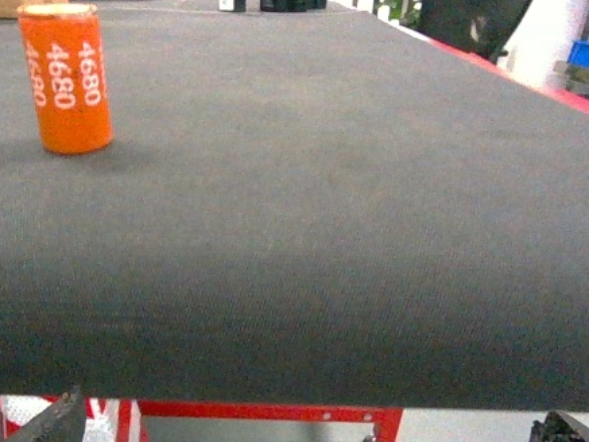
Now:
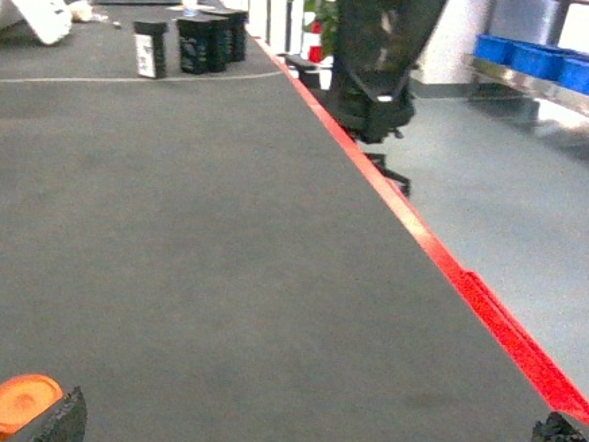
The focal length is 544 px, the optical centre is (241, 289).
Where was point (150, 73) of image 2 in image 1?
[229, 7]
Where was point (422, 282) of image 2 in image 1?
[504, 91]
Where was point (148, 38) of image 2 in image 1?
out of view
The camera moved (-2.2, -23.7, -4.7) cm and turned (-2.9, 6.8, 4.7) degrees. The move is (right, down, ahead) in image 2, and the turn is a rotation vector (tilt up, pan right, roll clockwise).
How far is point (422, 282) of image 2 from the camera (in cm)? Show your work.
Match in image 1: (504, 91)
Lens distortion: small
Corrected for the turn = (504, 91) rotated by (2.9, -6.8, -4.7) degrees = (415, 51)
Shift in y = 51 − 282 = -231 px
Pixels from centre = 51 − 289 = -238 px
Depth = (focal length × move down − pixels from centre × move ahead) ÷ shift = (544 × (-23.7) − (-238) × (-4.7)) ÷ (-231) = (-12892.8 − 1118.6) ÷ (-231) = -14011.4 ÷ (-231) = 60.7 cm
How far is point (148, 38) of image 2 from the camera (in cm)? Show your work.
Match in image 1: out of view, so can't triangulate
Estimated depth ≈ 133.7 cm
